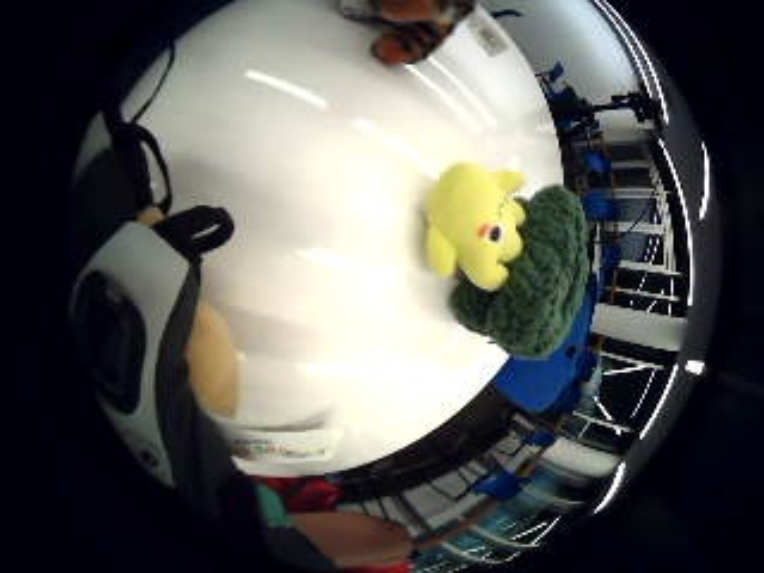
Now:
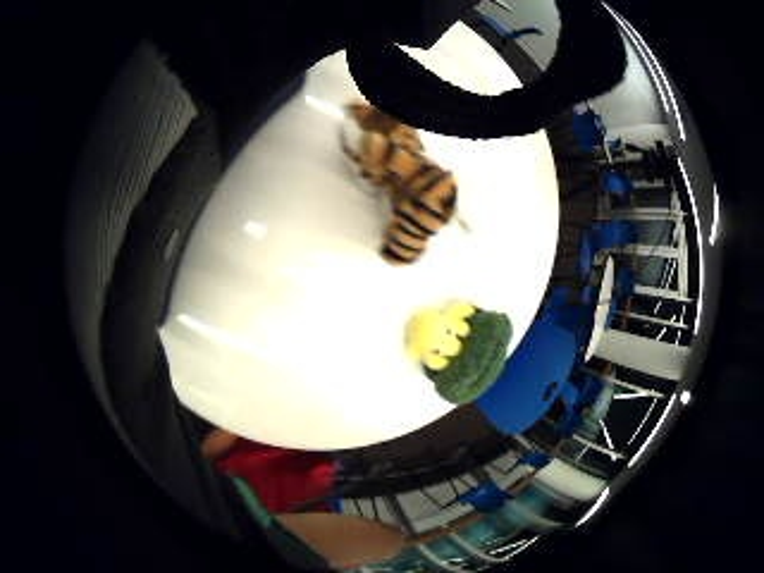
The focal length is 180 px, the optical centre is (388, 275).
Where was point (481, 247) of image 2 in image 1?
[510, 134]
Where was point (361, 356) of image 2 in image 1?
[359, 256]
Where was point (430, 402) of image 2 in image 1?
[471, 369]
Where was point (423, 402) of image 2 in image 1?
[463, 370]
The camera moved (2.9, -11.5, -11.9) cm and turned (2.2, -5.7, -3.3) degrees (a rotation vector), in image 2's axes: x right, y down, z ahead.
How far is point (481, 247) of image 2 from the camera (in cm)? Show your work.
In image 1: (510, 134)
Lens distortion: too large to triangulate
Estimated depth ≈ 26.5 cm
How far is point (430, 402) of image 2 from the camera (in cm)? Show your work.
In image 1: (471, 369)
Lens distortion: too large to triangulate
Estimated depth ≈ 29.0 cm
